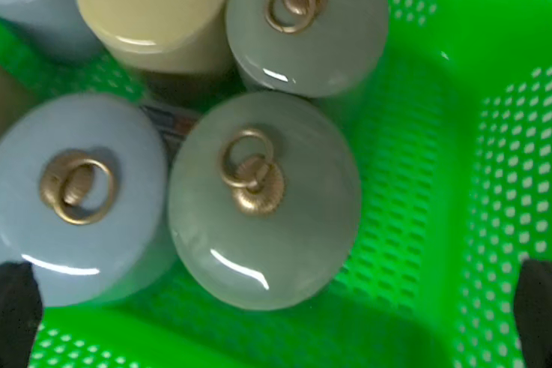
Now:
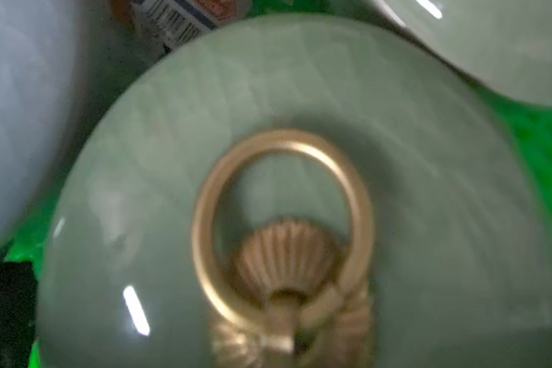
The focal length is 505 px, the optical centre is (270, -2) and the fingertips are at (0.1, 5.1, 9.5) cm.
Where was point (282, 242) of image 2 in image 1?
[248, 161]
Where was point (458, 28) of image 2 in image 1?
[291, 80]
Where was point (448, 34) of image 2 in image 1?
[289, 83]
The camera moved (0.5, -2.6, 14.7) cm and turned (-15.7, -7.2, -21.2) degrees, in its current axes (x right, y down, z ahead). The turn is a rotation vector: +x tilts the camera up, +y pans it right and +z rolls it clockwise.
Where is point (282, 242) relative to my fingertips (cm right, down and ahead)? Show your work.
Match in image 1: (248, 161)
Lens distortion: small
With the camera's turn undone = (248, 161) rotated by (15.7, 7.2, 21.2) degrees = (280, 13)
Disparity in y = 13 - 242 = -229 px
Pixels from centre = 13 - (-2) = 15 px
Depth = (focal length * move down - pixels from centre * move ahead) / disparity = (505 * (-2.6) - 15 * 14.7) / (-229) = (-1313 - 220.5) / (-229) = -1533.5 / (-229) = 6.7 cm
Right of the camera: about 0.2 cm
Down from the camera: about 3.0 cm
From the fingertips = (right, down, depth) - fingertips = (0.2, 3.0, 6.7) - (0.1, 5.1, 9.5) = (0.1, -2.1, -2.8) cm
Between the fingers? no
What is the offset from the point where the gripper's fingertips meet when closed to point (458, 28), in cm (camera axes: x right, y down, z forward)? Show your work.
Match in image 1: (291, 80)
Lens distortion: small
With the camera's turn undone = (291, 80) rotated by (15.7, 7.2, 21.2) degrees = (348, -42)
Disparity in x = 348 - 458 = -110 px
Pixels from centre = 348 - 270 = 78 px
Depth = (focal length * move right - pixels from centre * move ahead) / disparity = (505 * 0.5 - 78 * 14.7) / (-110) = (252.5 - 1146.6) / (-110) = -894.1 / (-110) = 8.1 cm
Right of the camera = (x - centre x) * depth / focal length = (458 - 270) * 8.1 / 505 = 3.0 cm
Down from the camera = (y - centre y) * depth / focal length = (28 - (-2)) * 8.1 / 505 = 0.5 cm
From the fingertips = (right, down, depth) - fingertips = (3.0, 0.5, 8.1) - (0.1, 5.1, 9.5) = (2.9, -4.6, -1.4) cm
Between the fingers? no
